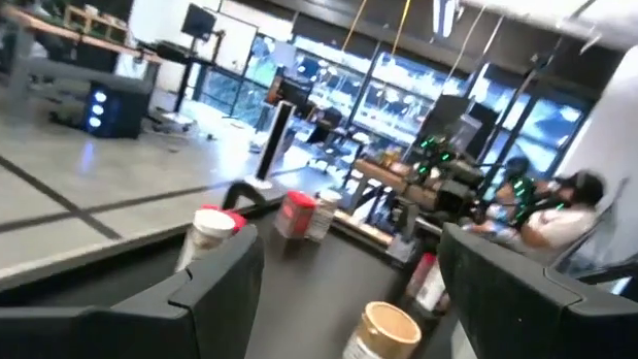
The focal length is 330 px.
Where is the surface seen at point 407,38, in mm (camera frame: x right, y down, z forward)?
(1151, -1826, 4346)

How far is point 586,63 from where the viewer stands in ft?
12.015

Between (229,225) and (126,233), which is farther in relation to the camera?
(126,233)

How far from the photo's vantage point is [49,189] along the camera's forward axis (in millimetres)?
2188

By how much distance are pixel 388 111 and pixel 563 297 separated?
15.202ft

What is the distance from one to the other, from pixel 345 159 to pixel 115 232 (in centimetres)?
320.2

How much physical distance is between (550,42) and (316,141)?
10.014 feet

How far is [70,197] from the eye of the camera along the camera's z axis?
2.185 m

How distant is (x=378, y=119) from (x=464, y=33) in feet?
4.775

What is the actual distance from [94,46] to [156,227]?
94.13 inches

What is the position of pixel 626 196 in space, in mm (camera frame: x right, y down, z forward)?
(2956, 164, 3170)

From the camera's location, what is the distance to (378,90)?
451.1cm

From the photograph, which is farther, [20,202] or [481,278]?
[20,202]

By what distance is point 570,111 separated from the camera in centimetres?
373.6

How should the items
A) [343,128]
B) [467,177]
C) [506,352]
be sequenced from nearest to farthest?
[506,352] → [467,177] → [343,128]

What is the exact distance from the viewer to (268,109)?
196.26 inches

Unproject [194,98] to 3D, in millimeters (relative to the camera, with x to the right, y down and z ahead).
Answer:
(-1899, -1232, 5096)

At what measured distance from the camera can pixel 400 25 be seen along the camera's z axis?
14.299ft

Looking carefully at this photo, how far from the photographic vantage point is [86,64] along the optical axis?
341.4cm

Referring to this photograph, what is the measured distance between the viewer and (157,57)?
3.567 m

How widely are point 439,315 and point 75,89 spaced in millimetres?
4185

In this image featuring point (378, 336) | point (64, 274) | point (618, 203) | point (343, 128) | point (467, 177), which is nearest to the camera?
point (378, 336)

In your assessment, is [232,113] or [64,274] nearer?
[64,274]
